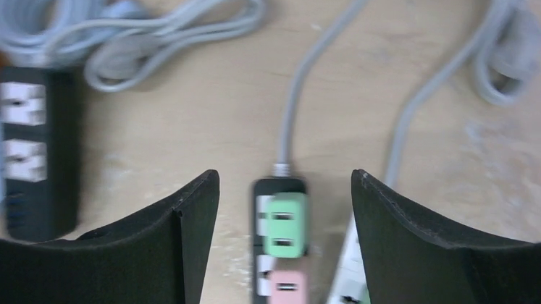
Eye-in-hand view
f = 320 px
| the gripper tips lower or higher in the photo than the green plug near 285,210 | higher |
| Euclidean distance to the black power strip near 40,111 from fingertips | 24 cm |
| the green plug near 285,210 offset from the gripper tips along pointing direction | 2 cm |
